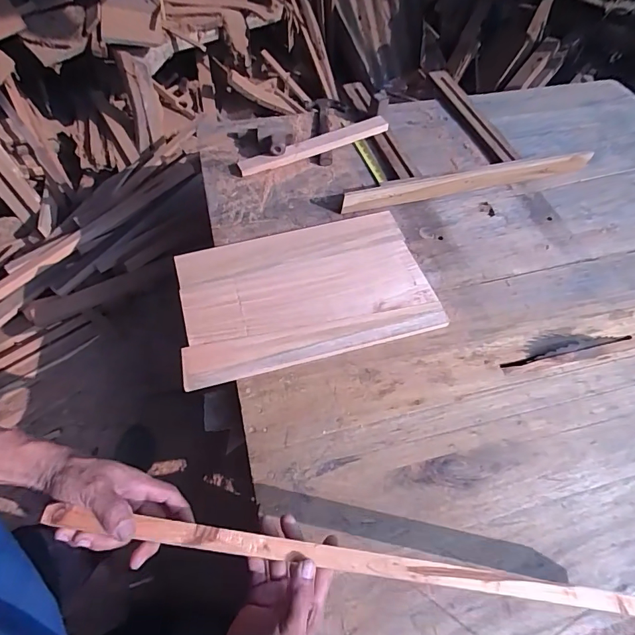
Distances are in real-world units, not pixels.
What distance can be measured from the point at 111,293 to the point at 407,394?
113.3 centimetres

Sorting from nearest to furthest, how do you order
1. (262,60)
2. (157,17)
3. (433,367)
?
(433,367) < (157,17) < (262,60)

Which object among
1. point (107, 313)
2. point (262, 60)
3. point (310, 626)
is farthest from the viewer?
point (262, 60)

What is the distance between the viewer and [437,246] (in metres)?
0.884

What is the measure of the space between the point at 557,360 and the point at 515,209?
381mm

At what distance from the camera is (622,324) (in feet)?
2.711

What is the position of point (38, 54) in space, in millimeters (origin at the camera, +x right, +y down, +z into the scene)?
(-1129, -1065, 1565)

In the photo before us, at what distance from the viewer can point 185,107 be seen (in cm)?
227.6

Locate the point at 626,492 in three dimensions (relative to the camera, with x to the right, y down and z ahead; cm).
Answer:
(46.6, 26.2, 66.1)

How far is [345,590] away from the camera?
0.559 meters

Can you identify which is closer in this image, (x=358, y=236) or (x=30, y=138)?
(x=358, y=236)

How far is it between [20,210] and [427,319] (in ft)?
6.299

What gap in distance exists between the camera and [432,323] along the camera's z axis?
0.770 meters

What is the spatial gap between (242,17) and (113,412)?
1864 millimetres

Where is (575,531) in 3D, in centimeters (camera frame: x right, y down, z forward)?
(36.7, 30.4, 62.6)

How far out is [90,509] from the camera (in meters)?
0.386

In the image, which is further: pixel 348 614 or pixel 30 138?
pixel 30 138

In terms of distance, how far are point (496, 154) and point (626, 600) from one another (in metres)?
0.955

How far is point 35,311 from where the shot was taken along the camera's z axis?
4.458 feet

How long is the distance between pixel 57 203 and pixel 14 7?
840 mm

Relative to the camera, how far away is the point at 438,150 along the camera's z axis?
3.532 ft

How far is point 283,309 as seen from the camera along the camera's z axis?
755 millimetres
